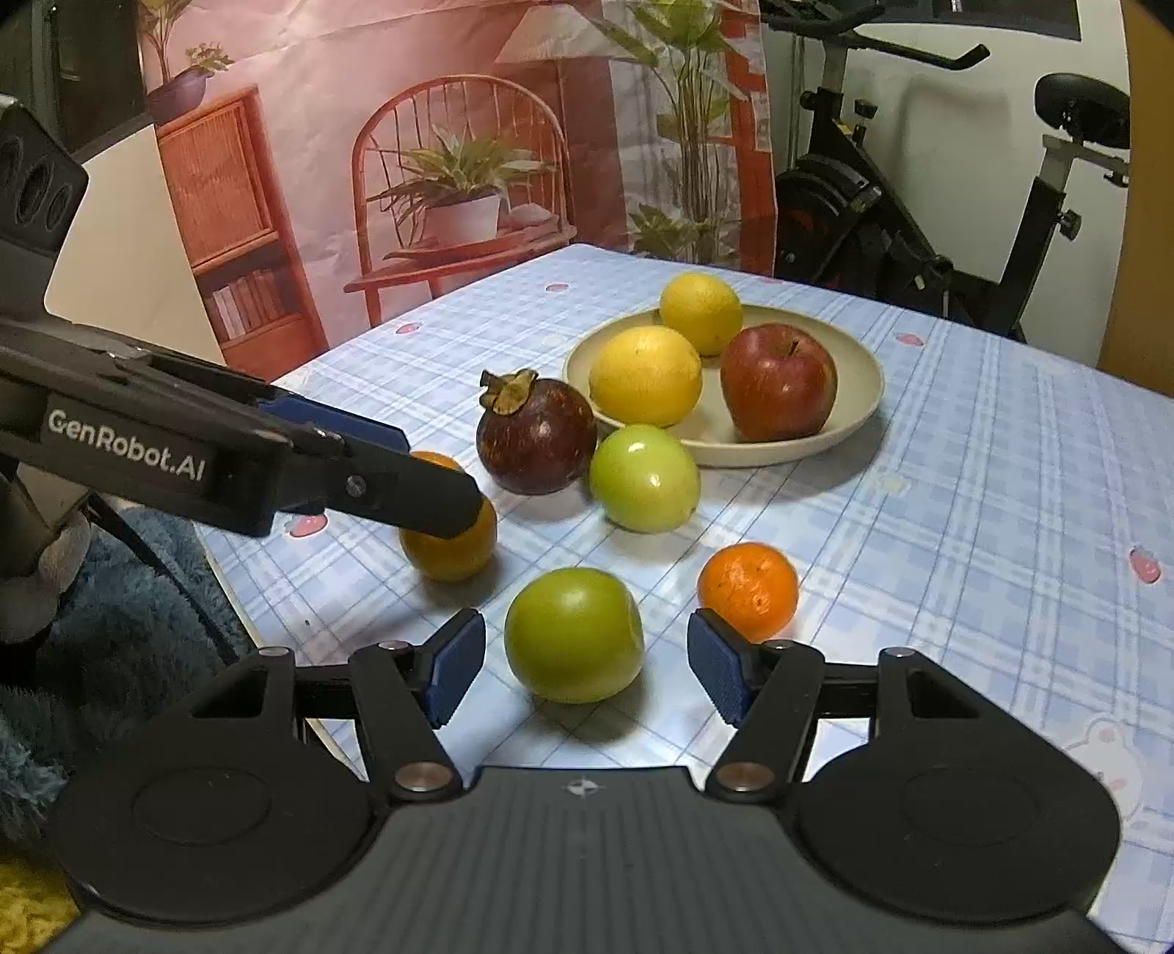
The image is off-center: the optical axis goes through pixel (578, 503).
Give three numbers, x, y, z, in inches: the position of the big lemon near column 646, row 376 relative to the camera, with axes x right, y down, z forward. 1.4, -2.1, 10.7
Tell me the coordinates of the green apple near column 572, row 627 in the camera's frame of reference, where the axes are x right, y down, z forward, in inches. -0.1, 1.6, 6.0
